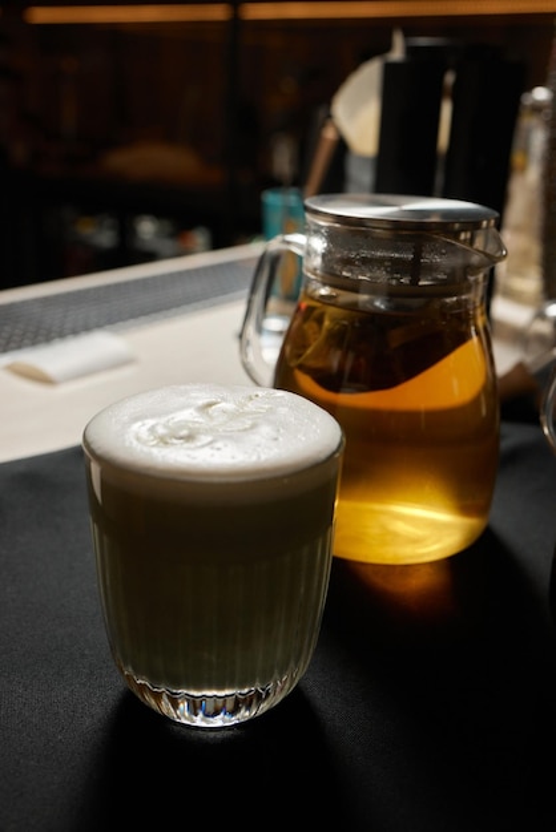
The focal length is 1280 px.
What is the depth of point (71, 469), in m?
0.588
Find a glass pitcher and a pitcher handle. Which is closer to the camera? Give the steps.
Glass pitcher: at (393, 364), depth ≈ 48.8 cm
Pitcher handle: at (260, 306), depth ≈ 58.7 cm
Depths: 48.8 < 58.7
Closer to the camera: glass pitcher
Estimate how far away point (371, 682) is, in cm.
44.7
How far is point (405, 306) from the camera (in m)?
0.486
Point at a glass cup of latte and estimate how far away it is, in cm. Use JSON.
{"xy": [213, 544], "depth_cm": 39.1}
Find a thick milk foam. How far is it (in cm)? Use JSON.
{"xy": [212, 432], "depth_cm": 40.6}
